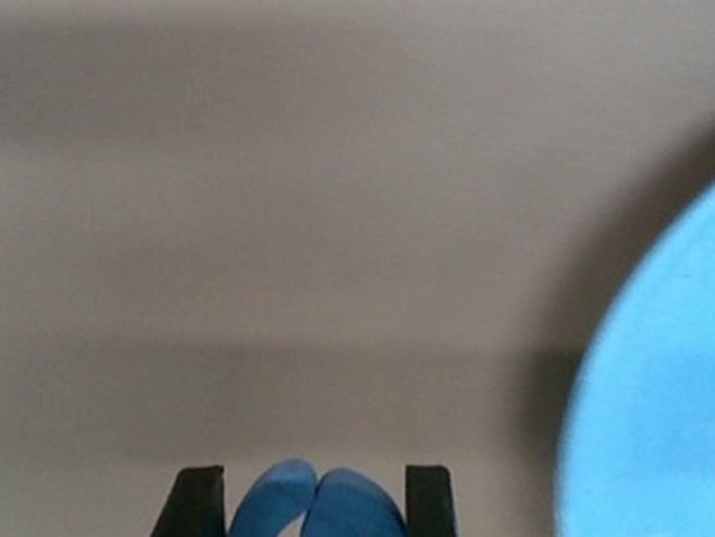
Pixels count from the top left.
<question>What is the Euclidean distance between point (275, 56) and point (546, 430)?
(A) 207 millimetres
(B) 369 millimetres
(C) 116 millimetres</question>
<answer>(C) 116 millimetres</answer>
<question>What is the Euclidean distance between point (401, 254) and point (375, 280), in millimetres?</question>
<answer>9 millimetres</answer>
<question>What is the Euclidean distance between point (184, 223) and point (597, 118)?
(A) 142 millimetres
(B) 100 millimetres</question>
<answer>(B) 100 millimetres</answer>
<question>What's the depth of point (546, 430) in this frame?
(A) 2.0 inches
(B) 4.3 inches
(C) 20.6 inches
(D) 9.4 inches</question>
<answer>(D) 9.4 inches</answer>
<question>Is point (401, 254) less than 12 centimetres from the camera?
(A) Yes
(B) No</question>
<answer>(B) No</answer>
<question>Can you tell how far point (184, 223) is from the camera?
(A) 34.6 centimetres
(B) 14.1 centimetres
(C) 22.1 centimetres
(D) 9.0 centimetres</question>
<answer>(C) 22.1 centimetres</answer>
